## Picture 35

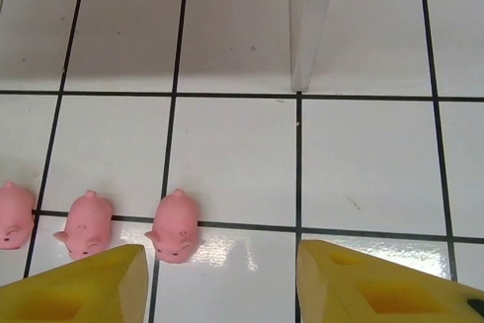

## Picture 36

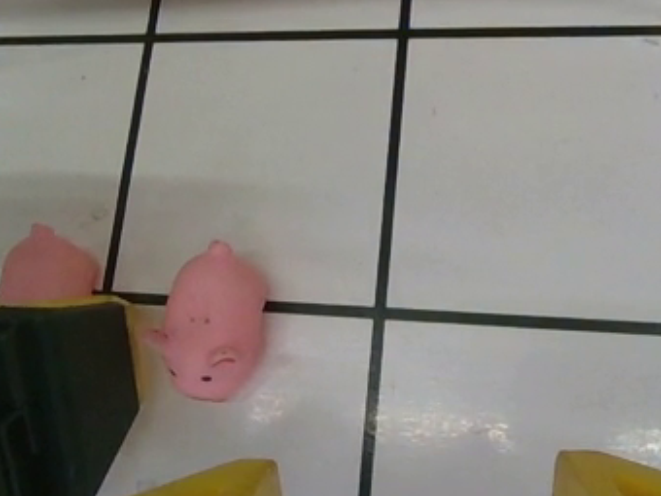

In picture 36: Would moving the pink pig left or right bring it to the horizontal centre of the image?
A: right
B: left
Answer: A
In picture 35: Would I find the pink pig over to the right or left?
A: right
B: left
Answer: B
